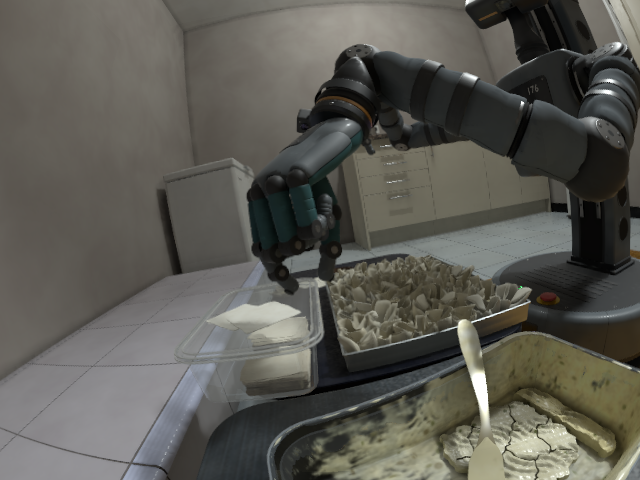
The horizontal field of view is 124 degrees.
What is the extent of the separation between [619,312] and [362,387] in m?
0.437

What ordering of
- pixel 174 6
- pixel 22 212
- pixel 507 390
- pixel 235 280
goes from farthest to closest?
pixel 174 6
pixel 235 280
pixel 22 212
pixel 507 390

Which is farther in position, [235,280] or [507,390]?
[235,280]

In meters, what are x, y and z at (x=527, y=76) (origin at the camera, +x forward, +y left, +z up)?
(0.392, -0.384, 0.303)

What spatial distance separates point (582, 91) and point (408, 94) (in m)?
0.379

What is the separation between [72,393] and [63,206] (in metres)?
0.830

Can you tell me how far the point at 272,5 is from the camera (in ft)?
8.039

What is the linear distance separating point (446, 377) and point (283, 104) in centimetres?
293.8

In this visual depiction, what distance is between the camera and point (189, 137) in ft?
8.634

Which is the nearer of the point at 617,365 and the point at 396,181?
the point at 617,365

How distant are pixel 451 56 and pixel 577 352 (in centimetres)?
367.9

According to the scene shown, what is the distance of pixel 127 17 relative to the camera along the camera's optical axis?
1316 millimetres

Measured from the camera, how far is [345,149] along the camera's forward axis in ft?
0.725

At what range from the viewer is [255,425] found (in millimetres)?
240

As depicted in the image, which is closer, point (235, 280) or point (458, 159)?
point (235, 280)

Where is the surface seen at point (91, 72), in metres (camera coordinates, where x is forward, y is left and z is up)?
(1.036, 1.194, 0.875)

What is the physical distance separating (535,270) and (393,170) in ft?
6.002

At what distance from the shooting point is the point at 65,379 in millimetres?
477

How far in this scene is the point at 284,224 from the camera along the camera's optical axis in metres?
0.210

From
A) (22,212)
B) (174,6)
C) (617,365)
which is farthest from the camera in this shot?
(174,6)

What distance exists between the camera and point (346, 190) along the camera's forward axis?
2854 mm

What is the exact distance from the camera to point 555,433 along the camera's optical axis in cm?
13.3

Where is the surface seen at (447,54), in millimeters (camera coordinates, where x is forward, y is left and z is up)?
(2747, -1487, 2164)
